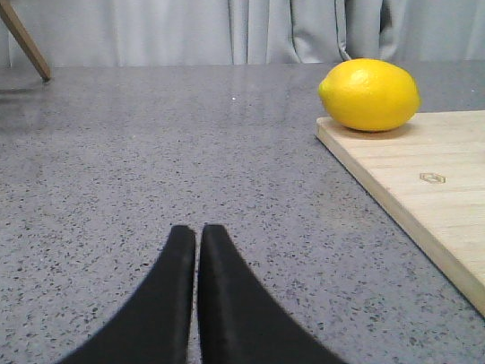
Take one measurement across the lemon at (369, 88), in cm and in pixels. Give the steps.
True size ≈ 6.3 cm
Edge pixels: (369, 58), (369, 131)
Size in the image = 131 - 58 = 73 px
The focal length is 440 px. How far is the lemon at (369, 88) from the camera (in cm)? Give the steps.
Depth = focal length × true size / size in the image = 440 × 6.3 / 73 = 38.0 cm
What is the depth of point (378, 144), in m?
0.378
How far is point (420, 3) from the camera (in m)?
0.755
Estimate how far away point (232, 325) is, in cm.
7.0
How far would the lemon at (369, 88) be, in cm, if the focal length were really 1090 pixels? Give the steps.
Depth = focal length × true size / size in the image = 1090 × 6.3 / 73 = 94.1 cm
